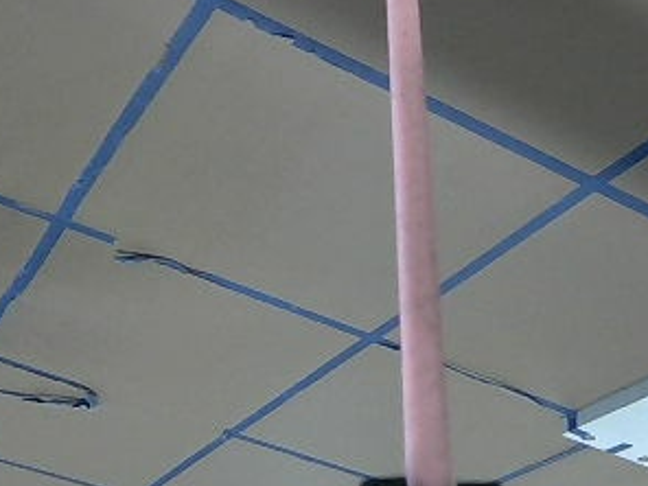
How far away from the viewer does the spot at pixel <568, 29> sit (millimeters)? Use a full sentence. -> In camera coordinates, the spot at pixel <568, 29> has a depth of 465 mm.
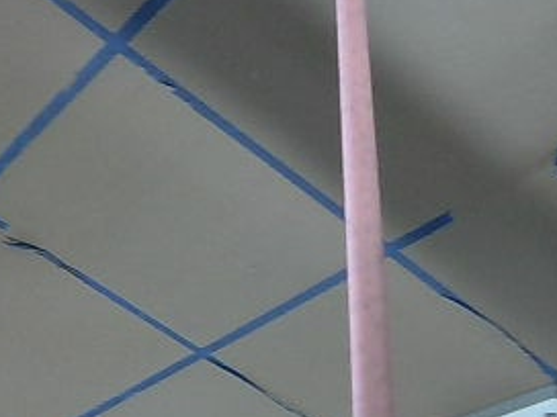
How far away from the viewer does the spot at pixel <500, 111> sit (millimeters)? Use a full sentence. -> In camera coordinates, the spot at pixel <500, 111> has a depth of 559 mm.
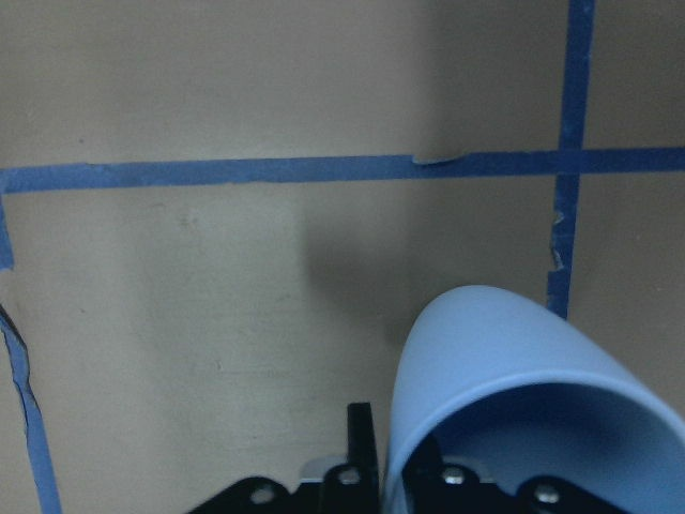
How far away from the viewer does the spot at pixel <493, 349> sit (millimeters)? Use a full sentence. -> In camera coordinates, the spot at pixel <493, 349> has a depth of 158 mm.
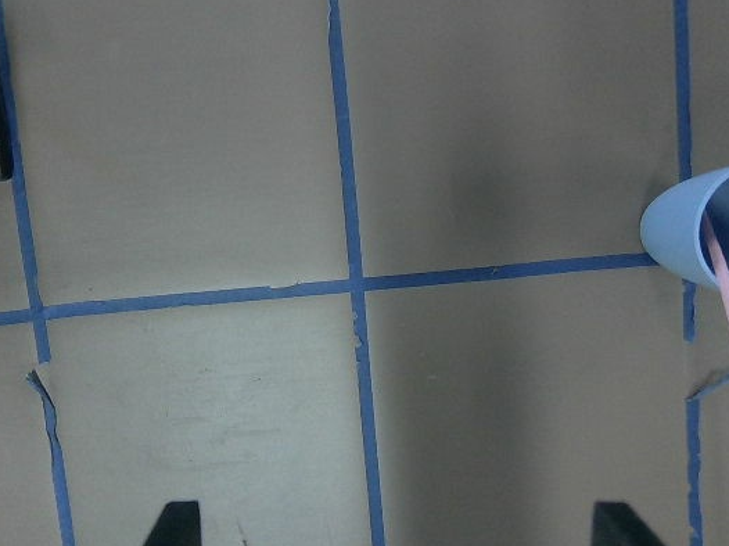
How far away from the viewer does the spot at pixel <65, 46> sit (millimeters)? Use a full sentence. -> In camera coordinates, the spot at pixel <65, 46> has a depth of 455 mm.
